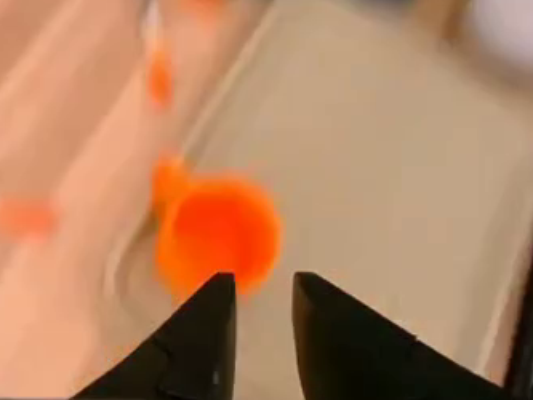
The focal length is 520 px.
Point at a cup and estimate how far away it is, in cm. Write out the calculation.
Position in the image: (220, 224)
Endpoints: (157, 231), (280, 226)
Size in pixels = sqrt((280 - 157)^2 + (231 - 226)^2) = 123 px
Actual size: about 10.5 cm
Distance from the camera = focal length * actual size / size in pixels = 520 * 10.5 / 123 = 44.4 cm
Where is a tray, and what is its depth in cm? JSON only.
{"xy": [391, 149], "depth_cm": 55.9}
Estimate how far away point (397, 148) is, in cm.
56.3
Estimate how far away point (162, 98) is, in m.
0.51
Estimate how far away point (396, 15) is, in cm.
61.3
